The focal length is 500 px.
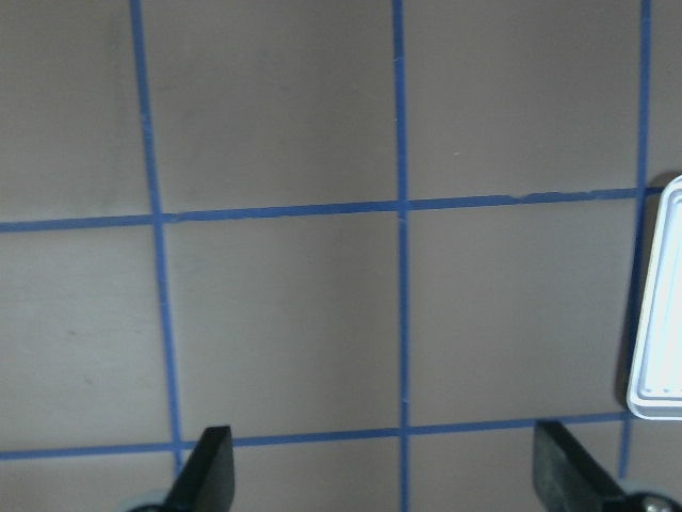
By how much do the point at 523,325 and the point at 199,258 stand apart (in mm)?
335

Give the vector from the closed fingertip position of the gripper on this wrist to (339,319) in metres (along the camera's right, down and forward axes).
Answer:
(-0.016, 0.007, 0.342)

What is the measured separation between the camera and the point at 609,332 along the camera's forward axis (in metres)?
0.52

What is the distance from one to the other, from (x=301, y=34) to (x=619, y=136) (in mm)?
321

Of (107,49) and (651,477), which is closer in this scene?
(107,49)

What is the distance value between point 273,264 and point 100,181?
18.0cm

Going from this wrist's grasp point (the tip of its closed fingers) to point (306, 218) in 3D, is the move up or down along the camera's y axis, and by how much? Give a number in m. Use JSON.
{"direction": "up", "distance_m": 0.095}

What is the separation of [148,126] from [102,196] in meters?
0.08

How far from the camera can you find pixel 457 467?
535mm

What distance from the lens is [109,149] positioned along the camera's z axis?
46.6 centimetres

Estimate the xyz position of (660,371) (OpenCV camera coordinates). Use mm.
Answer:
(335, 122, 522)

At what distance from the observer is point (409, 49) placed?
46.0 centimetres

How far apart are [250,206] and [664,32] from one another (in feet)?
1.40

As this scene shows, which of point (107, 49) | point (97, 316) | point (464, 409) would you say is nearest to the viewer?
point (107, 49)

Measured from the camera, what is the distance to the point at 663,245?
499 millimetres

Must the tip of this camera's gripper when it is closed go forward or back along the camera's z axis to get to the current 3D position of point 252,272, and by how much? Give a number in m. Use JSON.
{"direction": "forward", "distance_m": 0.330}

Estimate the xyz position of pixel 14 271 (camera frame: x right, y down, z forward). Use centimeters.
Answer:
(-32.1, 1.5, 48.1)

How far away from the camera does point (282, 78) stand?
0.46m

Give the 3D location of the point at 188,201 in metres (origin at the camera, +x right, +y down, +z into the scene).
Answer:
(-0.149, -0.053, 0.477)

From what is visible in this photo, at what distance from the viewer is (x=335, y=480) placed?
0.53 m

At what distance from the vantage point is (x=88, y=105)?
458 millimetres

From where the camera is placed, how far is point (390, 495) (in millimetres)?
538

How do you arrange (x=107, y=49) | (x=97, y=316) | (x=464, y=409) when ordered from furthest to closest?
(x=464, y=409) → (x=97, y=316) → (x=107, y=49)

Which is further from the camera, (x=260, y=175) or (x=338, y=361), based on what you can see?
(x=338, y=361)

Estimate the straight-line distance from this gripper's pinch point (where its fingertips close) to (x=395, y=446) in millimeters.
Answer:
398

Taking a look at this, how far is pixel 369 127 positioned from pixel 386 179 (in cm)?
5.2
